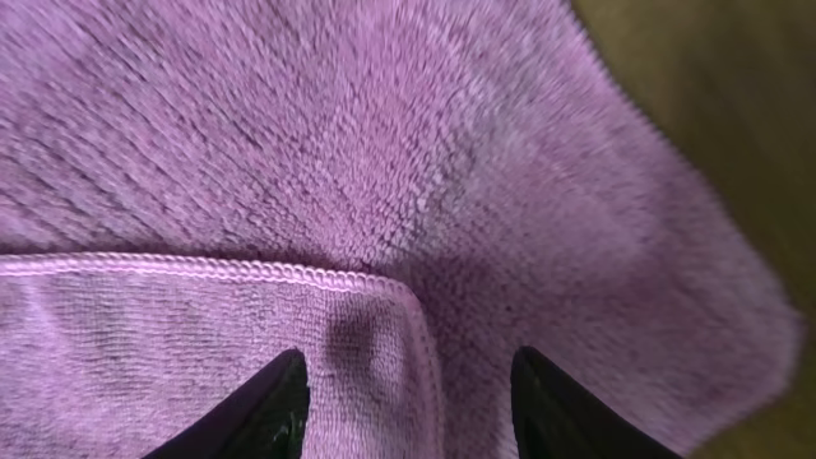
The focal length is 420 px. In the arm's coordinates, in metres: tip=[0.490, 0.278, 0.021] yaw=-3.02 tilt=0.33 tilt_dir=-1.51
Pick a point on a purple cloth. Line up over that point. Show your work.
Purple cloth: pixel (406, 140)
Going straight down, the gripper lands at: (402, 339)
Gap right in the image ≈ 0.001 m
Gap up in the image ≈ 0.056 m
Image right, in the arm's axes = (cos(yaw), sin(yaw)) = (cos(-3.02), sin(-3.02)) = (-0.993, -0.121)
Image up, in the arm's axes = (-sin(yaw), cos(yaw)) = (0.121, -0.993)
Move = gap right * image right + gap up * image up = 0.001 * (-0.993, -0.121) + 0.056 * (0.121, -0.993) = (0.006, -0.056) m
Goal = tip + move = (0.490, 0.278) + (0.006, -0.056) = (0.496, 0.222) m
Distance to move = sqrt(0.006^2 + (-0.056)^2) = 0.056 m
Already lined up (within 0.02 m)? 0.056 >= 0.02, so no
